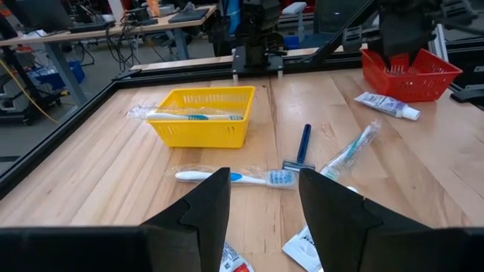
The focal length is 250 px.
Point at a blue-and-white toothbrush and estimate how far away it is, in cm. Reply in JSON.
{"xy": [281, 177], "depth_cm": 29.6}
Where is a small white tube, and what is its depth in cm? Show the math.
Position in the image: (386, 104)
Edge pixels: (360, 94), (418, 117)
Span in the image = √((418 - 360)² + (117 - 94)²) = 62 px
True span ≈ 10.1 cm
Distance from the camera = focal length × true span / span in the image = 250 × 10.1 / 62 = 40.7 cm
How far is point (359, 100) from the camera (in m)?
0.434
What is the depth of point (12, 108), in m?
2.255
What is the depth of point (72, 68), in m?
2.984
